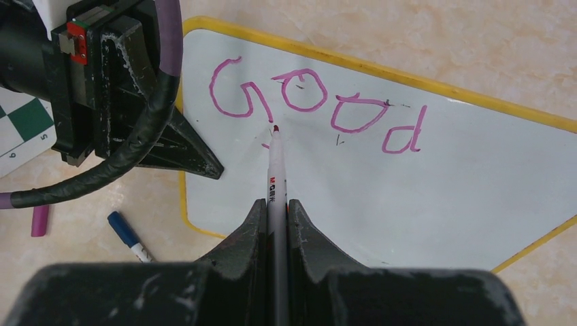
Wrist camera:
The camera sees the spot at pixel (533,88) at a depth of three hundred sixty-one millimetres.
Of the spot at pixel (255,75) and the spot at pixel (345,225), nearest the camera position is the spot at pixel (255,75).
The white marker located at (275,170) appears at a camera distance of one hundred fifty-eight millimetres.
Between the spot at pixel (266,57) and the spot at pixel (263,204), the lens is nearest to the spot at pixel (263,204).
Between the spot at pixel (175,303) and the spot at pixel (430,111), the greater distance from the camera belongs to the spot at pixel (430,111).
The vector from the spot at pixel (266,57) to the white marker located at (275,170) has a length of sixty-six millimetres.
The estimated distance from the spot at pixel (345,225) to the spot at pixel (533,88) is three hundred eleven millimetres.
The real-world distance between the spot at pixel (263,204) and the spot at pixel (175,303) is approximately ninety-eight millimetres.
